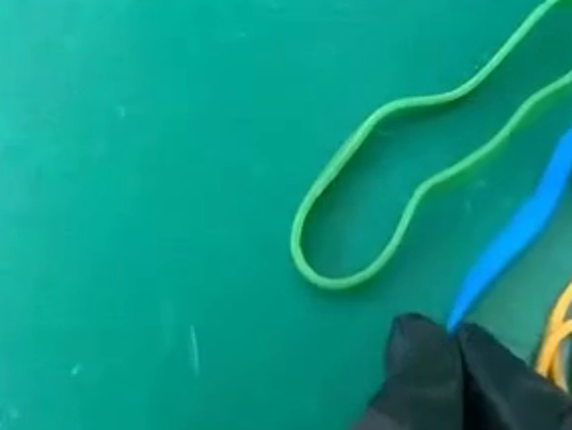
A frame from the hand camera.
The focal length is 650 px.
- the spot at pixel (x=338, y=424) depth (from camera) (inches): 3
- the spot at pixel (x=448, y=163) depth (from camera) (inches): 5
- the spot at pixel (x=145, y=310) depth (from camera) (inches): 5
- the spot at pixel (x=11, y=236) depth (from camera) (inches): 5
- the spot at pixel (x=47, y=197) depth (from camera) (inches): 5
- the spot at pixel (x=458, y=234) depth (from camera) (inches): 5
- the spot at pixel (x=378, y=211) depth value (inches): 5
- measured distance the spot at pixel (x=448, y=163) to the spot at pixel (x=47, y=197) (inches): 3
